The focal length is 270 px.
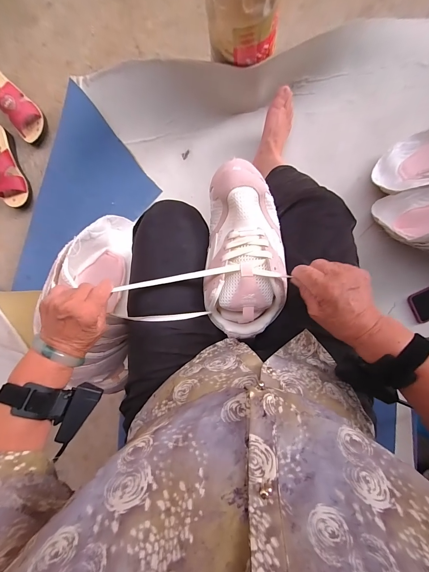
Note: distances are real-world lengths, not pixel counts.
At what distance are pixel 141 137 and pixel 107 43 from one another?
0.905 feet

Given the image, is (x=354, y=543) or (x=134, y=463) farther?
(x=134, y=463)

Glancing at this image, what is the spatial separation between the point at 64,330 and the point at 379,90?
92.0 centimetres

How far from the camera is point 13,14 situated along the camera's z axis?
85.9 centimetres

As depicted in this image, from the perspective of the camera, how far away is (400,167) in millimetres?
685

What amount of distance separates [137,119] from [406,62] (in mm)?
699

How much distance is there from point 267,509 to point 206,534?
4.1cm

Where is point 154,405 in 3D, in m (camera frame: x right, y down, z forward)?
(-0.074, 0.152, 0.317)

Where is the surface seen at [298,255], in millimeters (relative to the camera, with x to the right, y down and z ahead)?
(126, -40, 400)

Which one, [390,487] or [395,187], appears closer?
[390,487]

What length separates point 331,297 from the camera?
28.8 cm

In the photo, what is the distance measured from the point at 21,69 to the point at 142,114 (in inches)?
15.74

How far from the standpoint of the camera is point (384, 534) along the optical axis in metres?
0.146

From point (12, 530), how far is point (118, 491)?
109 millimetres

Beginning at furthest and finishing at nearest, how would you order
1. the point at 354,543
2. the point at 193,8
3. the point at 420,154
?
the point at 193,8
the point at 420,154
the point at 354,543

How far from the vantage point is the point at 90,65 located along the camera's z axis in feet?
2.731

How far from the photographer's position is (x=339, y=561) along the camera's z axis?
0.431ft

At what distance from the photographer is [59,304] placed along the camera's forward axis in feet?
1.040

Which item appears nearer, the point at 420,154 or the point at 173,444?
the point at 173,444

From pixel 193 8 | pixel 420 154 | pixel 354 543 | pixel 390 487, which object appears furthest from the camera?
pixel 193 8

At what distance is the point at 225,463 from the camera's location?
0.183 meters

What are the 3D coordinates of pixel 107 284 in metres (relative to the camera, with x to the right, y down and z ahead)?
(-0.140, 0.003, 0.357)

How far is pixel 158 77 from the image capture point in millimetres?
725
